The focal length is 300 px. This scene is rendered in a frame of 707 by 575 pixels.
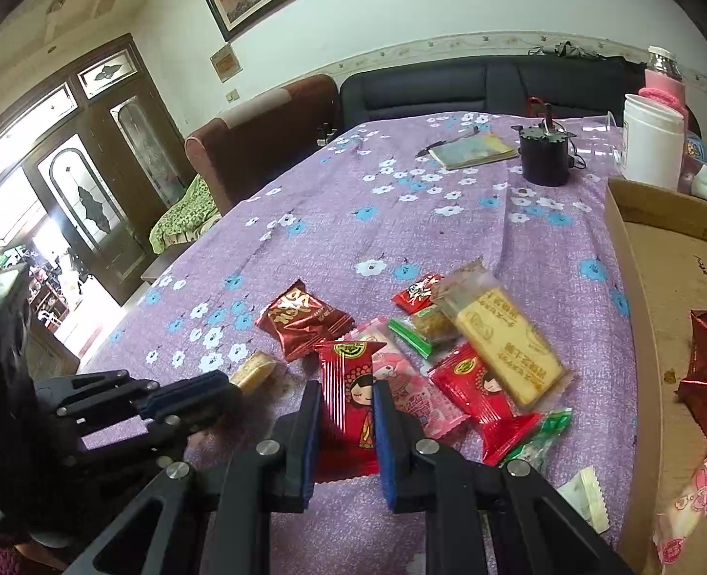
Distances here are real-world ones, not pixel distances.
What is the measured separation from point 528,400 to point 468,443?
0.037 m

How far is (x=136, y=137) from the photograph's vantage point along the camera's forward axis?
221.4 cm

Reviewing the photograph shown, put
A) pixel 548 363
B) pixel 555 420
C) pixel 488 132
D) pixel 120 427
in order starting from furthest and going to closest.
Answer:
pixel 488 132, pixel 120 427, pixel 548 363, pixel 555 420

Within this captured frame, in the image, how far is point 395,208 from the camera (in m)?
0.304

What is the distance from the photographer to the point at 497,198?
0.264 metres

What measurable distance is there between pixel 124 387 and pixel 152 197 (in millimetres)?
3277

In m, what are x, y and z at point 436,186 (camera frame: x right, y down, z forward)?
(0.095, -0.117, 0.322)

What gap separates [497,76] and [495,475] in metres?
1.428

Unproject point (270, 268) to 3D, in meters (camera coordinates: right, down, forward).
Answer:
(-0.085, -0.020, 0.299)

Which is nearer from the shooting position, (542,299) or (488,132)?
(542,299)

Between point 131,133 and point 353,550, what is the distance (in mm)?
3528

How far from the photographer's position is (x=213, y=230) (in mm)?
425

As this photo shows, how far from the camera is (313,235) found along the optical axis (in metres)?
0.318

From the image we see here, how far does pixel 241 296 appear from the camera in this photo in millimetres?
281

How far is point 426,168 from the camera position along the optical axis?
0.365 metres

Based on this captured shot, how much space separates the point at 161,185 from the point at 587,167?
11.311ft

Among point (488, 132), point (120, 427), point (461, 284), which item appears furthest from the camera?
point (488, 132)

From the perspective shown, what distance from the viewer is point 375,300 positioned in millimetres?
220

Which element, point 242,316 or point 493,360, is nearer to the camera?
point 493,360

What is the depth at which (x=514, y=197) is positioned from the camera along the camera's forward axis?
0.846 feet

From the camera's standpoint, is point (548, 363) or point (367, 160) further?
point (367, 160)

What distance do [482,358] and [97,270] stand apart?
3.262 m

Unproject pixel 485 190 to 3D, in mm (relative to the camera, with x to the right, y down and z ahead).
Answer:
(138, -104, 283)
